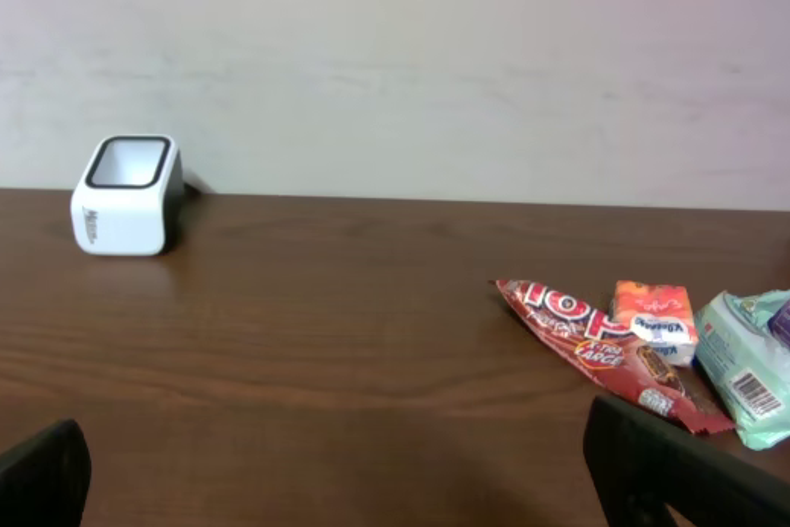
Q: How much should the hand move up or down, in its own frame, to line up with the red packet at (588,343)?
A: Down 0.120 metres
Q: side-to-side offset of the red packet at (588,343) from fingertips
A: Right 0.187 metres
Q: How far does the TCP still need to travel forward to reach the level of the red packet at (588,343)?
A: Roughly 0.227 metres
